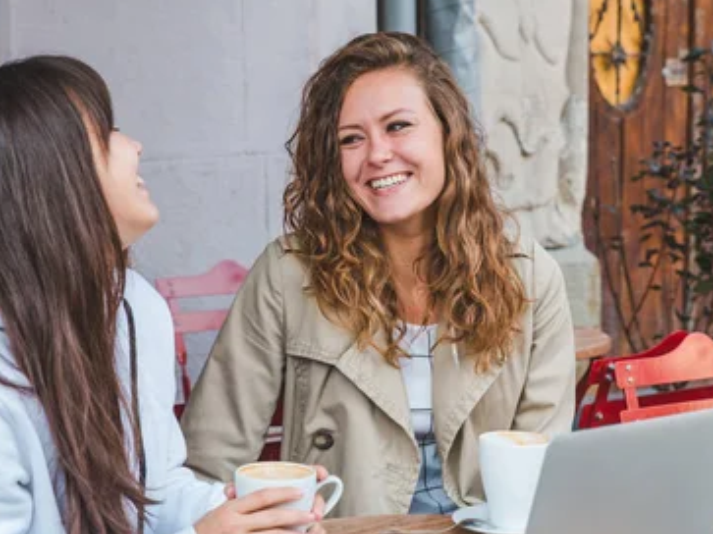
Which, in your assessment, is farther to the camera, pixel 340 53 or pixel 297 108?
pixel 297 108

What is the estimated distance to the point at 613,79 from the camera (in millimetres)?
6688

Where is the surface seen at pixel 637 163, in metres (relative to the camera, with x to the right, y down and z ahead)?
(1.17, -0.43, 6.79)

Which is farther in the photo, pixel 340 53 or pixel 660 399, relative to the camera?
pixel 660 399

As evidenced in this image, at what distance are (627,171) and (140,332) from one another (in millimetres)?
4654

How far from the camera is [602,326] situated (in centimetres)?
665

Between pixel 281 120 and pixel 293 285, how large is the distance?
194cm

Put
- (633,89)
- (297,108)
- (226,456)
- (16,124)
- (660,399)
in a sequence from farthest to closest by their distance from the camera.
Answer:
1. (633,89)
2. (297,108)
3. (660,399)
4. (226,456)
5. (16,124)

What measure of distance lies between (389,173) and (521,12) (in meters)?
2.89

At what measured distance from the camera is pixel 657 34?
6818mm

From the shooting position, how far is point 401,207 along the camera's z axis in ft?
9.85

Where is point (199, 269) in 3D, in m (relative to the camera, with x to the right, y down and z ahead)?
(-0.46, 0.01, 4.76)

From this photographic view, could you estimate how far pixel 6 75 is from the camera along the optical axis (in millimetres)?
2143

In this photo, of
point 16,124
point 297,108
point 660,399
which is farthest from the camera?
point 297,108

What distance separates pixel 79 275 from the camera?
6.85ft

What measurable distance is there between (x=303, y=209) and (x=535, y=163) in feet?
9.21

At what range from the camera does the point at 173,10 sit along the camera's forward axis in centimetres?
461

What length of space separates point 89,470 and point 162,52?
2.69 metres

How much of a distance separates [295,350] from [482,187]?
0.50 meters

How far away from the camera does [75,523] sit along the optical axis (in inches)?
81.3

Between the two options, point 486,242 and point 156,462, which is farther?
point 486,242

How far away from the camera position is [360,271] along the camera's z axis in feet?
9.81

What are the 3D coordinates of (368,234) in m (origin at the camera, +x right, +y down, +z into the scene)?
(0.02, -0.06, 3.07)
